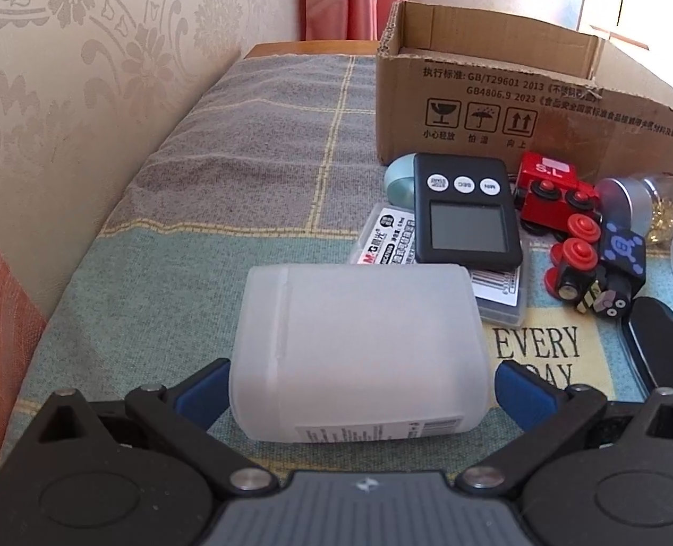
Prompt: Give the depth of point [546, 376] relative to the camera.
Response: Approx. 15.0 centimetres

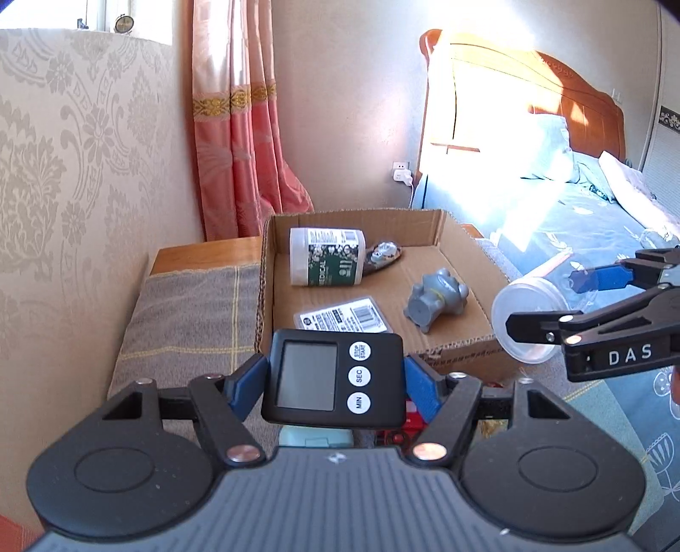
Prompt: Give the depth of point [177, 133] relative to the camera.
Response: Approx. 61.0 centimetres

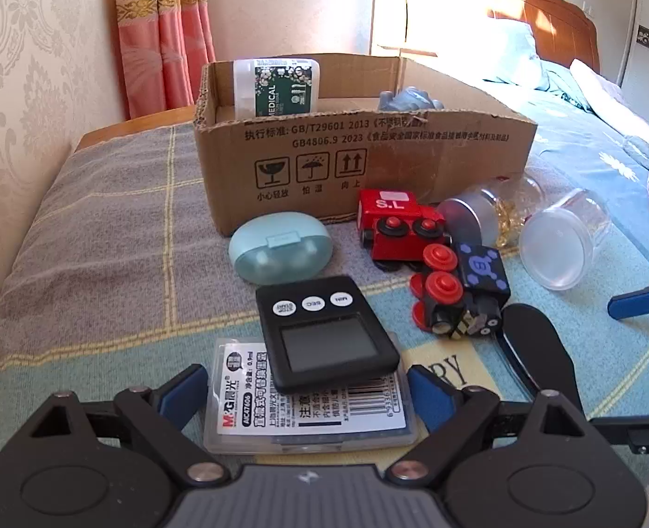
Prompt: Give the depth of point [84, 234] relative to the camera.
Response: Approx. 20.7 centimetres

